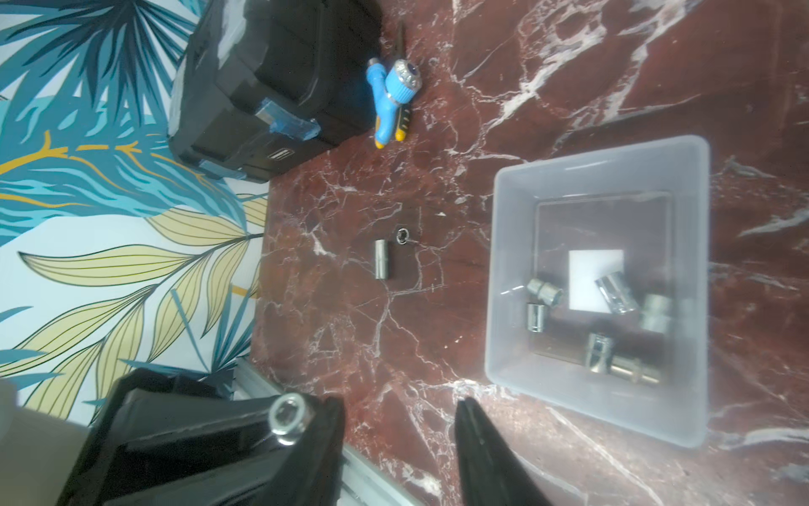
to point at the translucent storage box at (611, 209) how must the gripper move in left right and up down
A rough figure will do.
17 centimeters right and 1 centimeter up

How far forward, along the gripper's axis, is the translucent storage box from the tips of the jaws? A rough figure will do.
15 centimeters

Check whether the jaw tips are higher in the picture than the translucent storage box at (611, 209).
no

